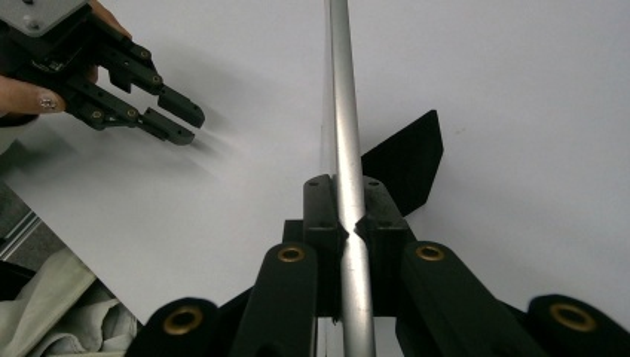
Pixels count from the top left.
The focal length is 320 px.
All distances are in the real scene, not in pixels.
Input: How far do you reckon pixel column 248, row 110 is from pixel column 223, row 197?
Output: Approximately 8.7 centimetres.
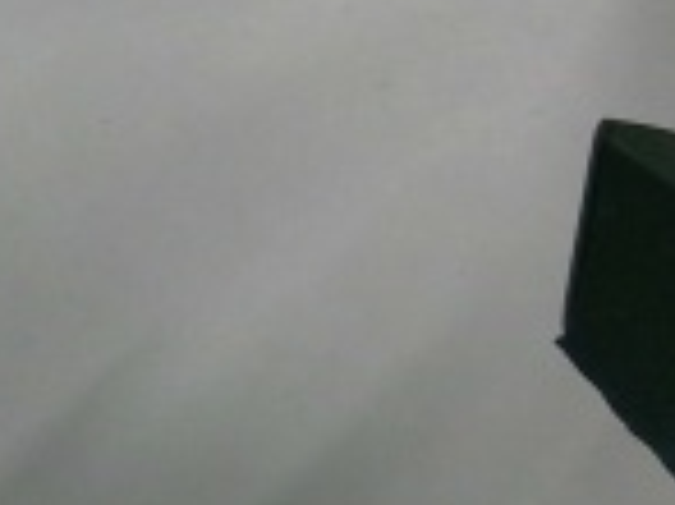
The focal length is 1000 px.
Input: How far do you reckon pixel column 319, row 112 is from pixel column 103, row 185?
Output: Approximately 3.8 centimetres.
